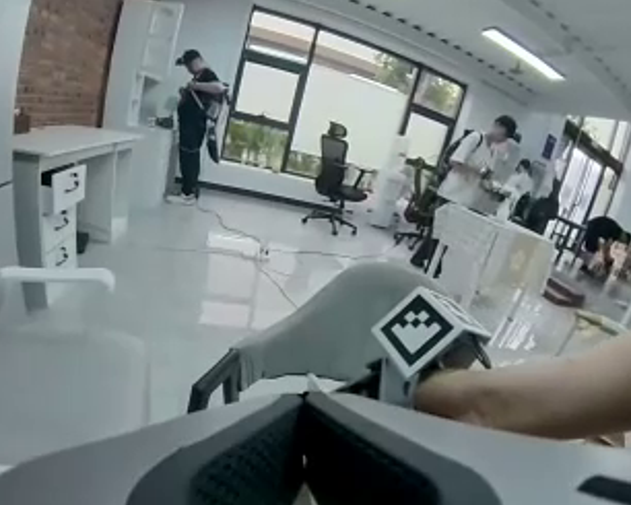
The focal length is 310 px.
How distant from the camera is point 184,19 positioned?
3.076 m

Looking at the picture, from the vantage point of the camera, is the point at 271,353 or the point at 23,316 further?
the point at 23,316

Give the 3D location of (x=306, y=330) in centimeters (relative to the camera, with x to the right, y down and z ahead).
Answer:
(-1.7, 15.1, 58.5)

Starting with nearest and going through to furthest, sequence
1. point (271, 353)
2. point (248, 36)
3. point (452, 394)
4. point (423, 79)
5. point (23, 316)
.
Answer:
point (452, 394), point (271, 353), point (23, 316), point (248, 36), point (423, 79)

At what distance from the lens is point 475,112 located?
4.396 metres

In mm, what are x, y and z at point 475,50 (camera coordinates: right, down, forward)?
(2314, -2878, 3715)

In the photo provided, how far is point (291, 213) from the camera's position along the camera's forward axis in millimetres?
3890

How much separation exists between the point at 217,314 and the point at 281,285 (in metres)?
0.583

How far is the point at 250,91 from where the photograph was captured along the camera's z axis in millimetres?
3865

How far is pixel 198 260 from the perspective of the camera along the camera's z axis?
2075 millimetres

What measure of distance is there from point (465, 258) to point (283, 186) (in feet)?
8.700

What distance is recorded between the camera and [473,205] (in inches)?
100.03

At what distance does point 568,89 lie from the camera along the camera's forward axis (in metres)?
3.559

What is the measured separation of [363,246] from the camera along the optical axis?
11.209 ft

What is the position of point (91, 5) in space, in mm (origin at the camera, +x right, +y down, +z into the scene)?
(-1630, -1833, 1585)

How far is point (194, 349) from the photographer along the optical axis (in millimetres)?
1317

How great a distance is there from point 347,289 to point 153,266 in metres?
1.632

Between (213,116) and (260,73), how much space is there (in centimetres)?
145.1

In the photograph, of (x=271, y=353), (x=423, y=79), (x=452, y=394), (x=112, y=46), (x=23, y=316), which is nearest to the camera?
(x=452, y=394)

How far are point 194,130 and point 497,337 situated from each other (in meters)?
3.252

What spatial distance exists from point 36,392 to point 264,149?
13.636 feet

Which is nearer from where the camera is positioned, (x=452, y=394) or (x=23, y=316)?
(x=452, y=394)

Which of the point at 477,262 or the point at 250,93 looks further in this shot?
the point at 250,93
